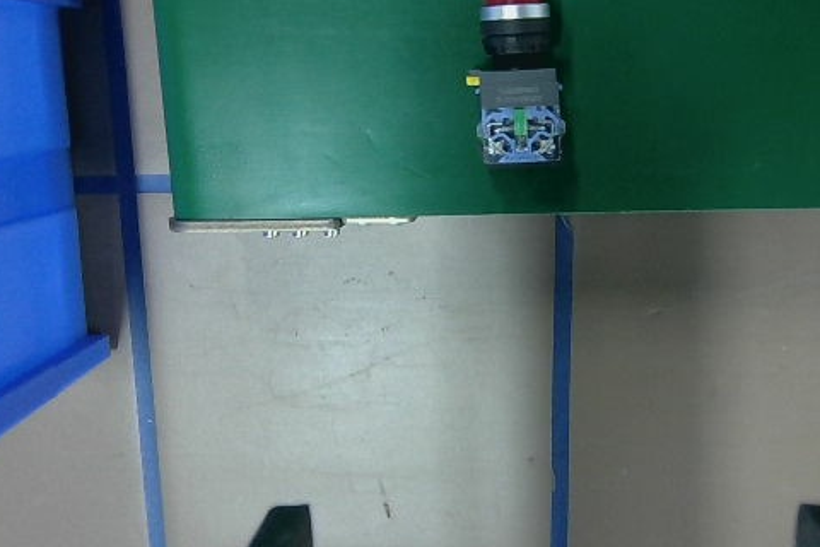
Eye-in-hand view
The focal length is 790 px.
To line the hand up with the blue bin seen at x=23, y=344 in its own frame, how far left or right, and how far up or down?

24.5 cm to the left, 2.0 cm down

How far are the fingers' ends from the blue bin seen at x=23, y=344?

Approx. 32.9 cm

